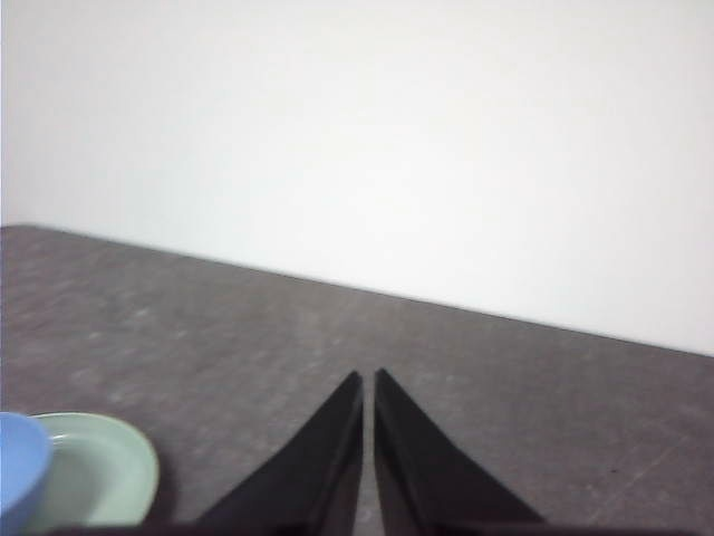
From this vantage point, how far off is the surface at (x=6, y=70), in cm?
83.4 cm
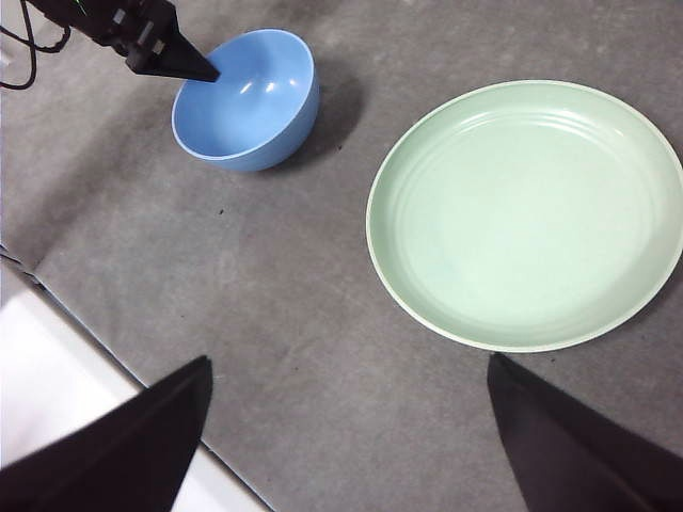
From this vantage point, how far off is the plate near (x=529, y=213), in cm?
33.6 cm
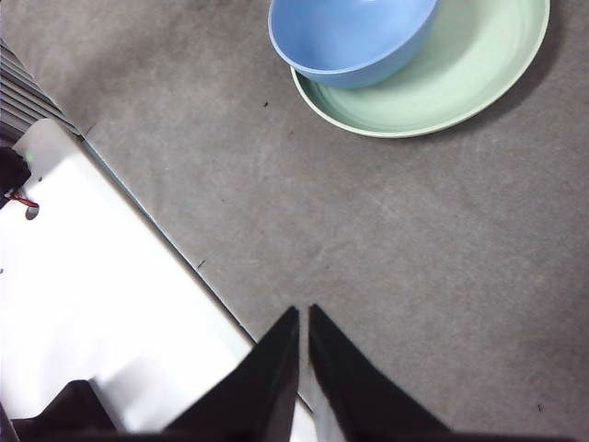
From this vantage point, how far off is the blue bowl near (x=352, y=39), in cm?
36.5 cm
